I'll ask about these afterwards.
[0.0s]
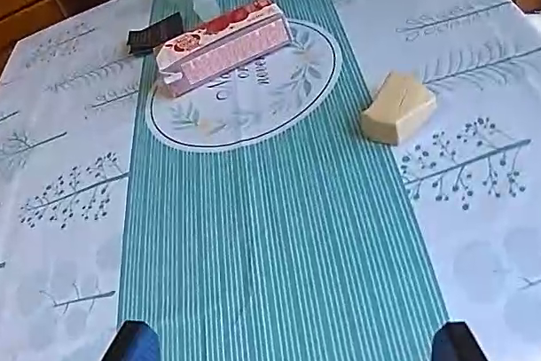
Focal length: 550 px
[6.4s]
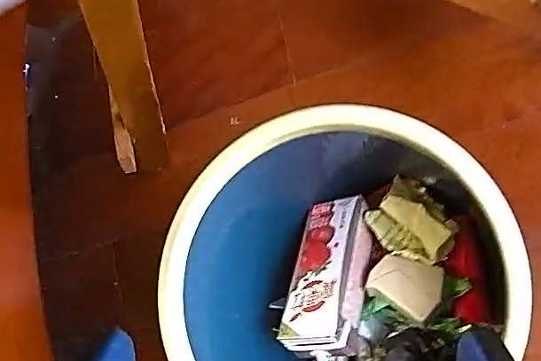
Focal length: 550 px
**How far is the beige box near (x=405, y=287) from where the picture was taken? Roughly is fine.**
0.41 metres

